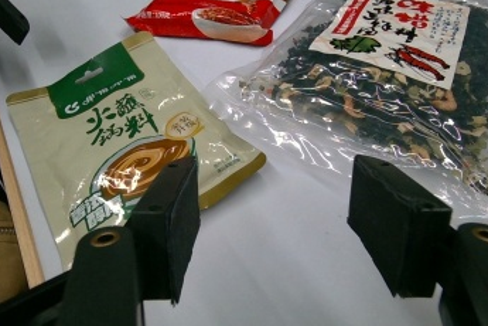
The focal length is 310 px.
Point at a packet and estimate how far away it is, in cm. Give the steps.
Pixel: (120, 118)
Opposite edges: (33, 180), (206, 106)
Size in pixels = √((206 − 33)² + (180 − 106)²) = 188 px
Actual size ≈ 12.8 cm
Depth = focal length × actual size ÷ size in pixels = 310 × 12.8 ÷ 188 = 21.1 cm
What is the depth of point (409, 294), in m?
0.075
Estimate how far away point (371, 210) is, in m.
0.089
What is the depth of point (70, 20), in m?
0.328
